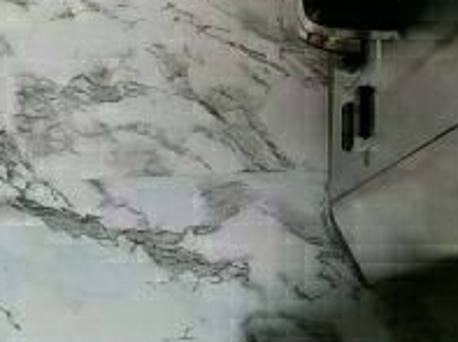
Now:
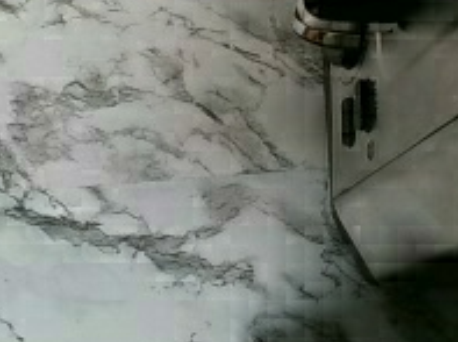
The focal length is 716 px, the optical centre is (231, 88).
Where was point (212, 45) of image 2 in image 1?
[218, 43]
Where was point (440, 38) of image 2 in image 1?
[436, 51]
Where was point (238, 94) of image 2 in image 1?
[242, 92]
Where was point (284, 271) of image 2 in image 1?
[280, 270]
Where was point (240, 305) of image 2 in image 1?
[235, 303]
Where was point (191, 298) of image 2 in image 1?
[187, 294]
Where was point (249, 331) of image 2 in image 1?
[243, 329]
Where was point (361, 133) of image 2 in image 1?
[359, 139]
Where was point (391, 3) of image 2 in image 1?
[390, 9]
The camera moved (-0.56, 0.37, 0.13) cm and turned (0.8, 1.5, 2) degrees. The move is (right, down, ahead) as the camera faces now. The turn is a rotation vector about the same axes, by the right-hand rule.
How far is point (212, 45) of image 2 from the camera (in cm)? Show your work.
Match in image 1: (218, 43)
Lens distortion: small
Without the rotation = (218, 43) rotated by (-0.8, -1.5, -2) degrees = (198, 54)
Shift in x = 198 - 212 = -14 px
Pixels from centre = 198 - 231 = -33 px
Depth = (focal length * move right - pixels from centre * move ahead) / shift = (716 * (-0.56) - (-33) * 0.13) / (-14) = (-400.96 - (-4.29)) / (-14) = -396.67 / (-14) = 28.3 cm
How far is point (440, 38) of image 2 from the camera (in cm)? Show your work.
Match in image 1: (436, 51)
Lens distortion: small
Without the rotation = (436, 51) rotated by (-0.8, -1.5, -2) degrees = (415, 54)
Shift in x = 415 - 440 = -25 px
Pixels from centre = 415 - 231 = 184 px
Depth = (focal length * move right - pixels from centre * move ahead) / shift = (716 * (-0.56) - 184 * 0.13) / (-25) = (-400.96 - 23.92) / (-25) = -424.88 / (-25) = 17.0 cm
